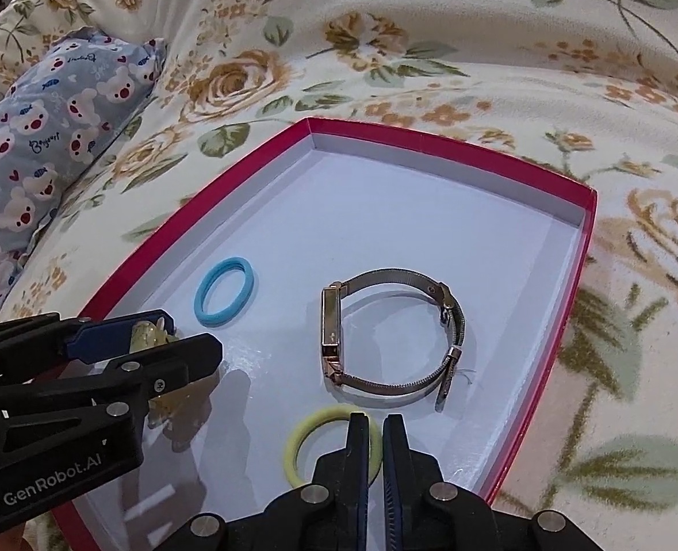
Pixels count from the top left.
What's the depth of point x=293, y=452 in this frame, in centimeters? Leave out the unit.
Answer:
12.1
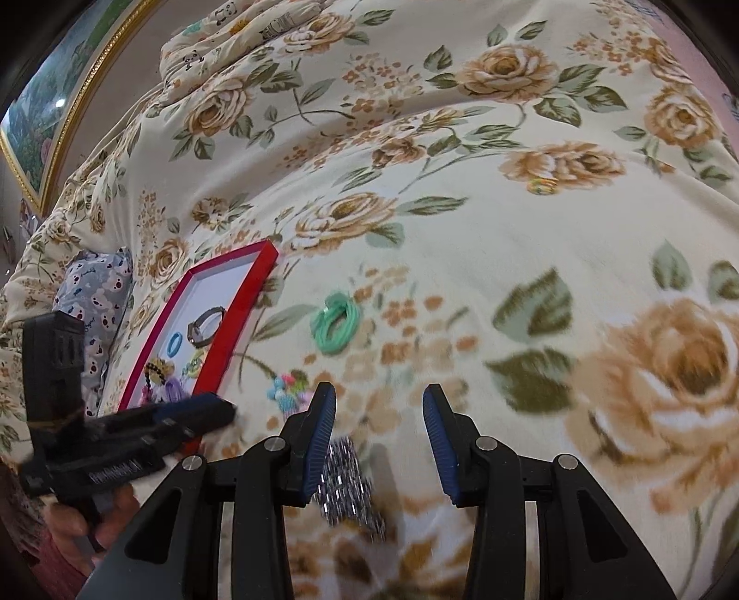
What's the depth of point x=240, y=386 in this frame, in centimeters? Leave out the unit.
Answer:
23.8
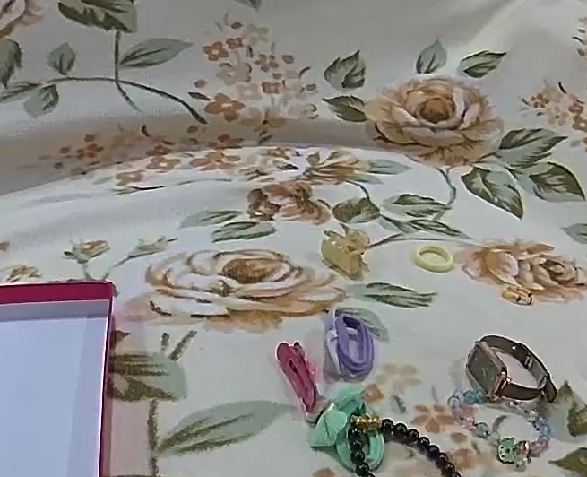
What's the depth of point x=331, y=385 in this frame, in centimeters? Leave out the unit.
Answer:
32.8
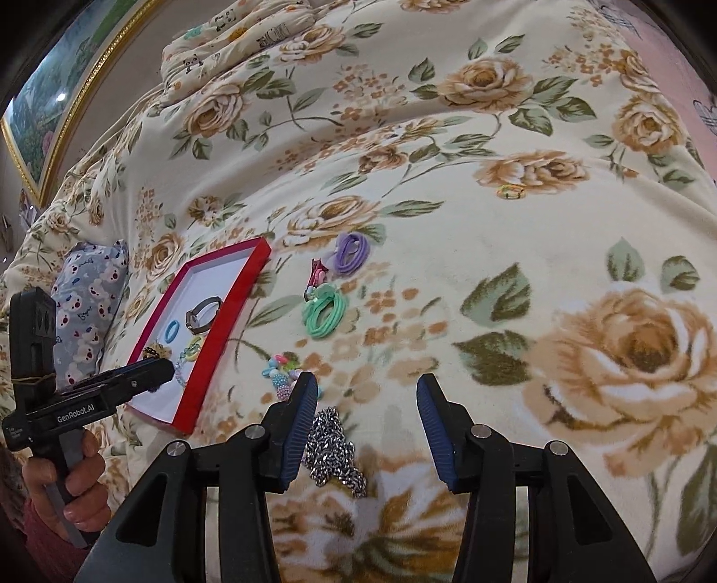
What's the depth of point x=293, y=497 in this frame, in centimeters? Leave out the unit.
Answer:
14.7
